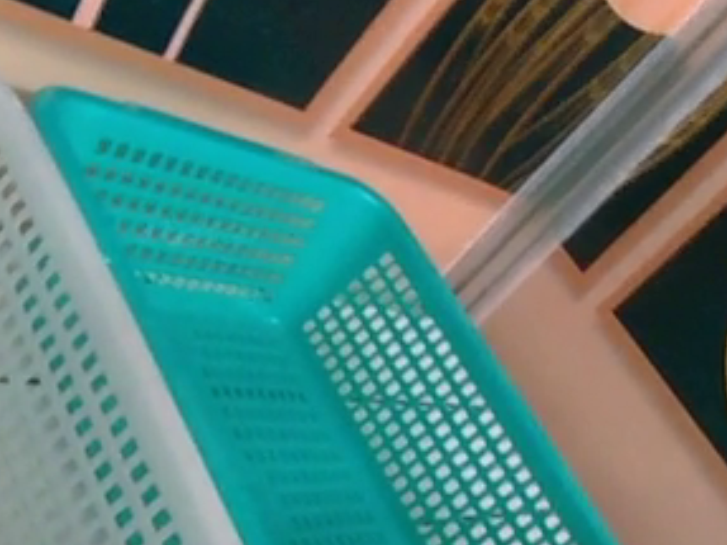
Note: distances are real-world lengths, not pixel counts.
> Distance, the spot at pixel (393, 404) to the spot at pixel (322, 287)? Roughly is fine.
97 mm
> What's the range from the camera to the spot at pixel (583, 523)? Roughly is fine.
537 mm
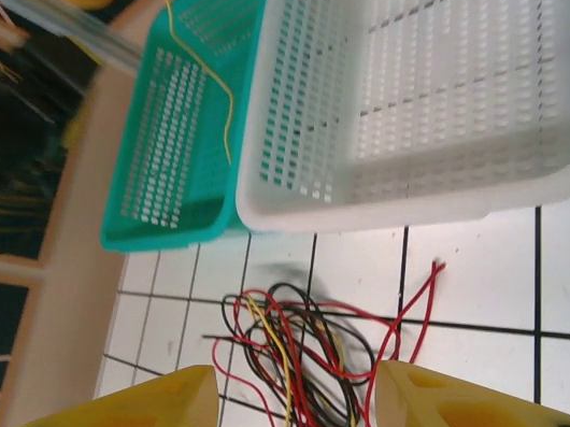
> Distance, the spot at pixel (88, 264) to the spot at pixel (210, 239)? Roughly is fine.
444 mm
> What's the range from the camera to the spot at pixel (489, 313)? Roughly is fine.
295 mm
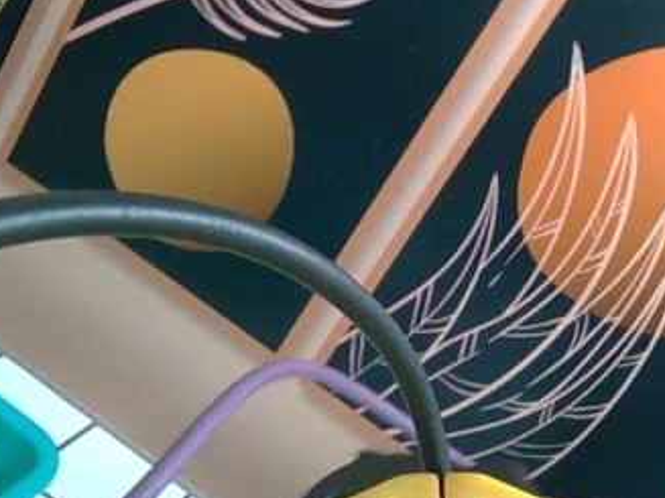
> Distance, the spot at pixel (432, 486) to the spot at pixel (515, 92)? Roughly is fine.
571 mm
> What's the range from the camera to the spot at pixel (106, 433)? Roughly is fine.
702 mm
